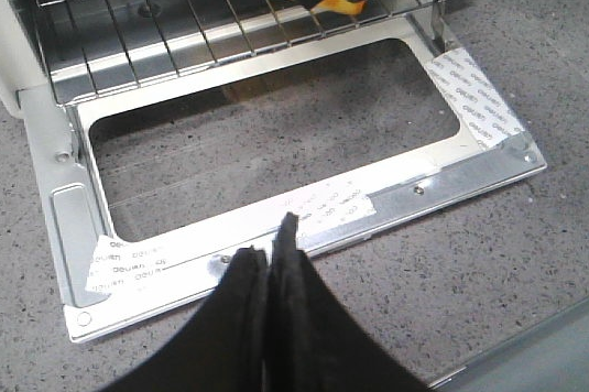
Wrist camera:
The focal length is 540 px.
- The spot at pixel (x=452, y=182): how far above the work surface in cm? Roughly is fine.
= 3
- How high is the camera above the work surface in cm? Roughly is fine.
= 30
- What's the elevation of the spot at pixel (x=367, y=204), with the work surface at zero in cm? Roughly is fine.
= 4
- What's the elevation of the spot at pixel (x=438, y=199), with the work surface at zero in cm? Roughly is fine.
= 3
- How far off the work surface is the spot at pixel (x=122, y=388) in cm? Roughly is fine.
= 23
